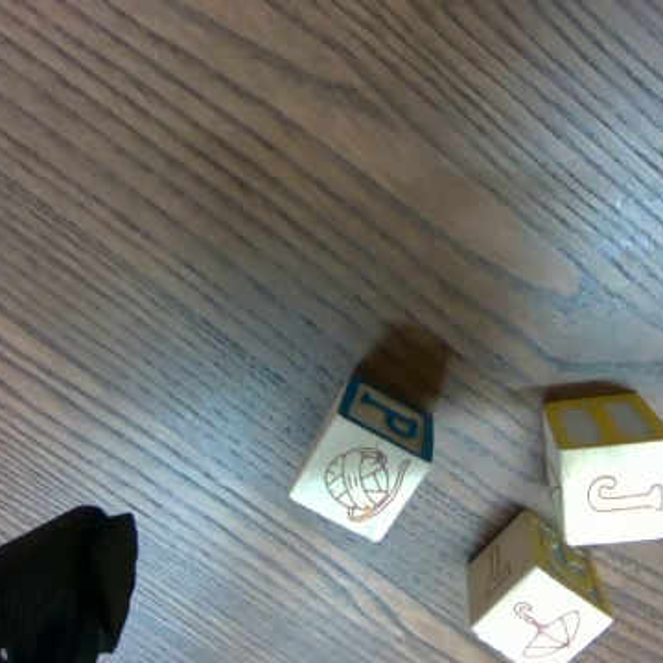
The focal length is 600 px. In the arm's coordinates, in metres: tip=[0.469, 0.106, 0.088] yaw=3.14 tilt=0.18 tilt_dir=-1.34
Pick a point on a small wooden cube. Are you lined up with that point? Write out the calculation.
Small wooden cube: at (538, 597)
Where the gripper would land: (417, 358)
Error right in the image ≈ 0.036 m
Error up in the image ≈ -0.062 m
Image right, in the arm's axes = (cos(yaw), sin(yaw)) = (cos(3.14), sin(3.14)) = (-1.000, 0.002)
Image up, in the arm's axes = (-sin(yaw), cos(yaw)) = (-0.002, -1.000)
Move = error right * image right + error up * image up = 0.036 * (-1.000, 0.002) + (-0.062) * (-0.002, -1.000) = (-0.036, 0.062) m
New position = tip + move = (0.469, 0.106) + (-0.036, 0.062) = (0.433, 0.168) m
Distance to move = sqrt((-0.036)^2 + 0.062^2) = 0.072 m
Lined up (within 0.02 m)? 0.072 >= 0.02, so no
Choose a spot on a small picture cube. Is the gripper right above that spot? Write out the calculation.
Small picture cube: at (365, 463)
Where the gripper would land: (417, 358)
Error right in the image ≈ -0.013 m
Error up in the image ≈ -0.020 m
Image right, in the arm's axes = (cos(yaw), sin(yaw)) = (cos(3.14), sin(3.14)) = (-1.000, 0.002)
Image up, in the arm's axes = (-sin(yaw), cos(yaw)) = (-0.002, -1.000)
Move = error right * image right + error up * image up = -0.013 * (-1.000, 0.002) + (-0.020) * (-0.002, -1.000) = (0.013, 0.020) m
New position = tip + move = (0.469, 0.106) + (0.013, 0.020) = (0.482, 0.126) m
Distance to move = sqrt(0.013^2 + 0.020^2) = 0.024 m
Lined up (within 0.02 m)? 0.024 >= 0.02, so no
